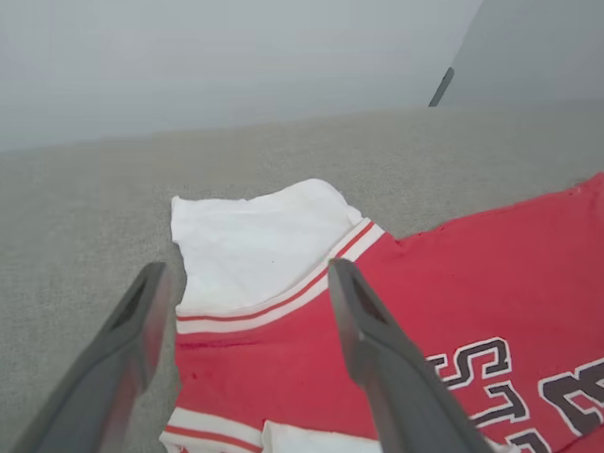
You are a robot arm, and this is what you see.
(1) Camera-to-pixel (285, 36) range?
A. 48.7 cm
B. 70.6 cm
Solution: A. 48.7 cm
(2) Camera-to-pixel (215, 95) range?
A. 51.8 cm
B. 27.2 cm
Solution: A. 51.8 cm
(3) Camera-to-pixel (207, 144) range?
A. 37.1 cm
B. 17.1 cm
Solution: A. 37.1 cm
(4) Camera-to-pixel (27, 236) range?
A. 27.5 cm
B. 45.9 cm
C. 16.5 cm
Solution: A. 27.5 cm
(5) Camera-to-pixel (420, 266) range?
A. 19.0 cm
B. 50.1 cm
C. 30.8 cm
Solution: C. 30.8 cm
